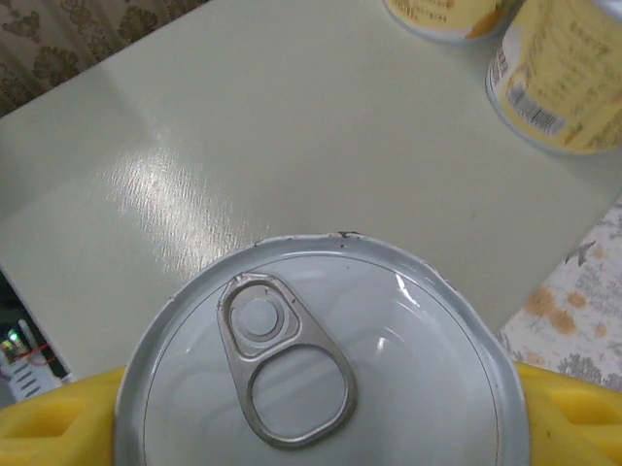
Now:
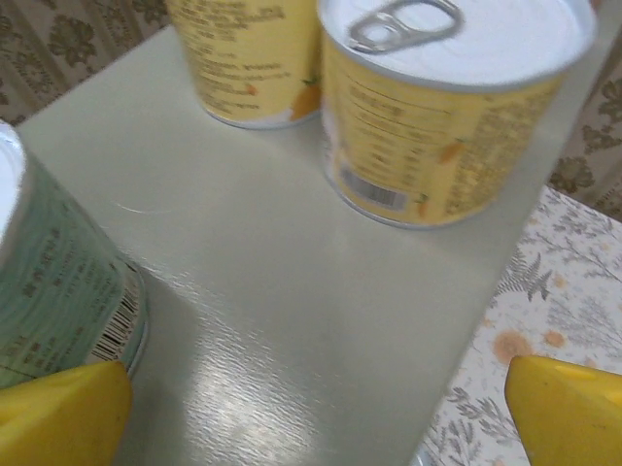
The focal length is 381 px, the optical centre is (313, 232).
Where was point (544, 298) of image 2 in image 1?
[580, 264]
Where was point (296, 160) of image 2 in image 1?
[464, 75]
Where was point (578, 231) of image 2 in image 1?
out of view
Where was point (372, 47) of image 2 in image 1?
out of view
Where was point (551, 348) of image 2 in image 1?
[571, 307]
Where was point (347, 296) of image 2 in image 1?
[493, 190]
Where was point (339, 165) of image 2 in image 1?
[511, 86]
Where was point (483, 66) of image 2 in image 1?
out of view
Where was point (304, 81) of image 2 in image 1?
[496, 4]
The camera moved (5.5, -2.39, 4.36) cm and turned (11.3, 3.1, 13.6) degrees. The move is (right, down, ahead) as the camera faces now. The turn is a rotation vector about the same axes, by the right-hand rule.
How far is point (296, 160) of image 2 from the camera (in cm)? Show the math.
Match in image 1: (464, 75)
Lens distortion: small
With the camera's turn undone = (464, 75) rotated by (-11.3, -3.1, -13.6) degrees = (403, 133)
Parallax in x = 403 - 296 = 107 px
Pixels from centre = 403 - 313 = 90 px
Depth = (focal length * move right - pixels from centre * move ahead) / parallax = (381 * 5.5 - 90 * 4.36) / 107 = (2095.5 - 392.4) / 107 = 1703.1 / 107 = 15.9 cm
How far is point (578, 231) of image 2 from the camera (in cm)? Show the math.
Match in image 1: out of view, so can't triangulate
Estimated depth ≈ 54.0 cm
